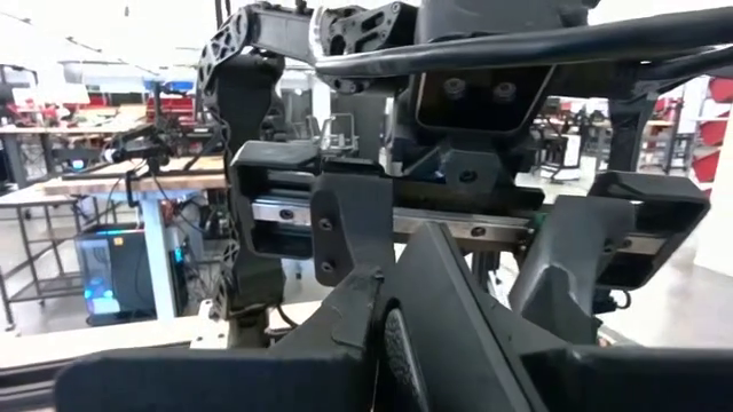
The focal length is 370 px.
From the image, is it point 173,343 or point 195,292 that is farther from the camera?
point 195,292

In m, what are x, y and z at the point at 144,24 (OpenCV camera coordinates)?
(-2.412, -1.988, 3.951)

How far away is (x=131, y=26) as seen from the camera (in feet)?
12.945

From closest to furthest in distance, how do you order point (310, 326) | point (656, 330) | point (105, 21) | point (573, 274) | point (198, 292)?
point (310, 326), point (573, 274), point (656, 330), point (198, 292), point (105, 21)

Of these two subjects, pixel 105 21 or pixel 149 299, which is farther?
pixel 105 21

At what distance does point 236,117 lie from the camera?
0.425 metres

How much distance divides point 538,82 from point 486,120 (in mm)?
21

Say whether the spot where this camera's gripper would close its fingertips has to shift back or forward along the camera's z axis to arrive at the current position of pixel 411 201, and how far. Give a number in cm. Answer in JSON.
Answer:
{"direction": "forward", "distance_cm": 3.5}

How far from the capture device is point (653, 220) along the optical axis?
0.128 meters

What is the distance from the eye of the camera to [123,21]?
3.918 metres

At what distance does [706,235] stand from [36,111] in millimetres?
6171

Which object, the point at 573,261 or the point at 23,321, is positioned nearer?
the point at 573,261

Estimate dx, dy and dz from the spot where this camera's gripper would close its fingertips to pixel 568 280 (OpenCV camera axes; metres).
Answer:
(0.053, 0.004, 0.007)

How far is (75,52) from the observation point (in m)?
3.965

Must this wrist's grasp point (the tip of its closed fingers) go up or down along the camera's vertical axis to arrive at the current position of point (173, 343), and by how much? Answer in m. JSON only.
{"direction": "down", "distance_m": 0.180}

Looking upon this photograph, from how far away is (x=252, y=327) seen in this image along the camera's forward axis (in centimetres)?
51.0

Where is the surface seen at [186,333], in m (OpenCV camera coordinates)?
(-0.284, 0.194, 0.573)

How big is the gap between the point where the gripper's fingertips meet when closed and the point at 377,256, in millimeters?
21

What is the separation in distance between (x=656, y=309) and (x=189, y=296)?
2.811 meters

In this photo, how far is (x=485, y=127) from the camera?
13.8 centimetres

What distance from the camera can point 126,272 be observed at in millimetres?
2048

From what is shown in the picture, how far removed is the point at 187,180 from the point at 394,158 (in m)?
1.883

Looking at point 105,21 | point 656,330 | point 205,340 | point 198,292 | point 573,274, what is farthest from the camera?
point 105,21

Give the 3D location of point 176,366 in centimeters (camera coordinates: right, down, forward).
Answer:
(-1.8, 1.5, 3.4)

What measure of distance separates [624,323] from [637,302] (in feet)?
1.020

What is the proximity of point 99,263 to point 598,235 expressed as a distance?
248.7cm

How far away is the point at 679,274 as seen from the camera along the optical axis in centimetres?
259.2
